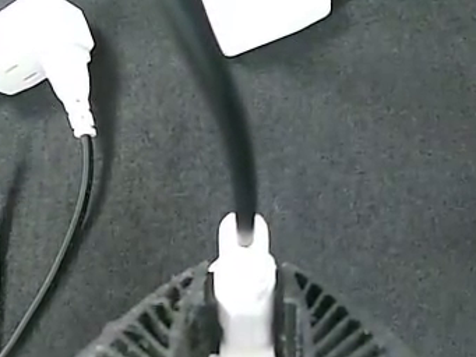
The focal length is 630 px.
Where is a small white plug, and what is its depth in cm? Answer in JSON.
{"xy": [244, 294], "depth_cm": 12.6}
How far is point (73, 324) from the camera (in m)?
0.251
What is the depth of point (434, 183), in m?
0.241
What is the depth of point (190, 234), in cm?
25.2
